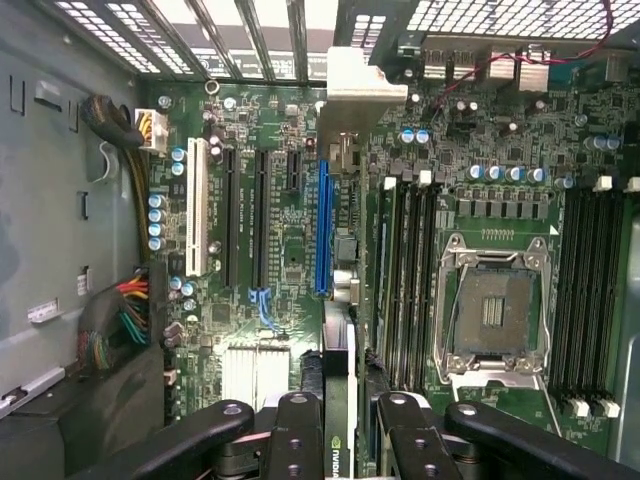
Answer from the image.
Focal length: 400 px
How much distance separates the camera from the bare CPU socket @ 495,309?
roughly 10.4 in
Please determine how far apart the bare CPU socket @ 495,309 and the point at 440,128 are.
roughly 5.0 in
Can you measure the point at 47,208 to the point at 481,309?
roughly 10.0 in
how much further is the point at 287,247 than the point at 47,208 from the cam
roughly 3.4 in
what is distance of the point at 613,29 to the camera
roughly 8.2 in
